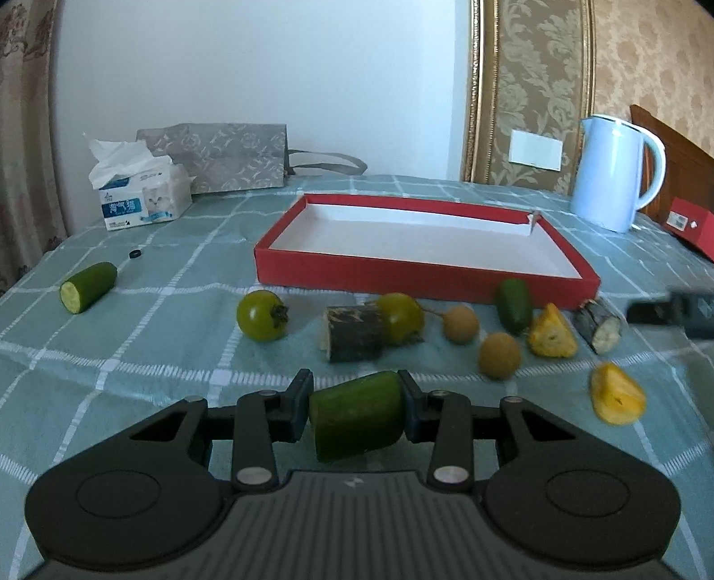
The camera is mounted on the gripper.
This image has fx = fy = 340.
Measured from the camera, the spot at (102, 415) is 14.8 cm away.
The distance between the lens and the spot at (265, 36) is 64.4 cm.
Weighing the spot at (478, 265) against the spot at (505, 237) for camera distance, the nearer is the spot at (478, 265).
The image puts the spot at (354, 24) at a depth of 64.7 cm.
